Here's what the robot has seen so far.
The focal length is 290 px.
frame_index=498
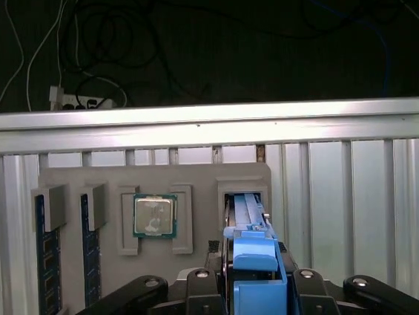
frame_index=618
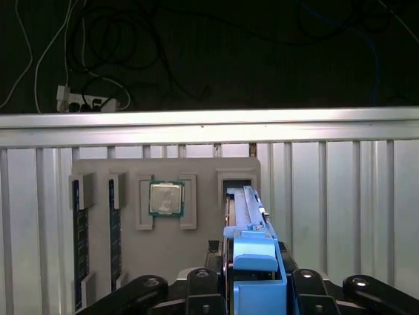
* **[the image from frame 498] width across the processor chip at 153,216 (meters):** 0.037
